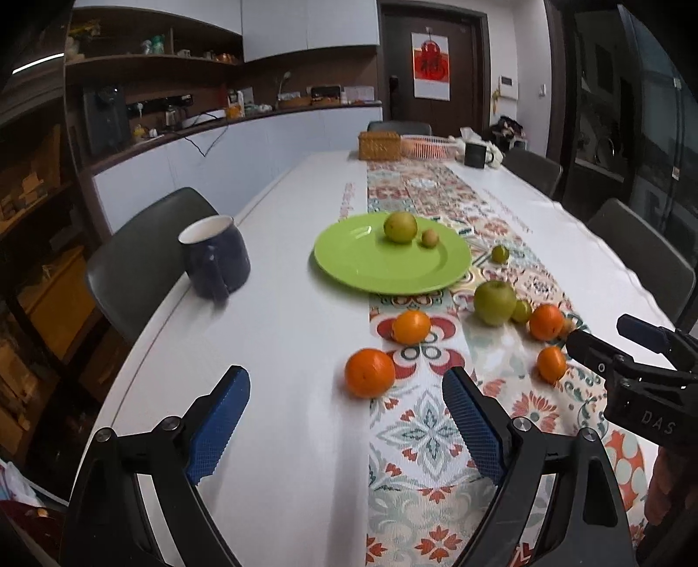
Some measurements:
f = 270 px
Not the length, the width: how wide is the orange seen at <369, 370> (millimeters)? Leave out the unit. 39
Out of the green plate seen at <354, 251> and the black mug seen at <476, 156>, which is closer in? green plate
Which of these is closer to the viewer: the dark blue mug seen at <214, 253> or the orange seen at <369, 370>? orange
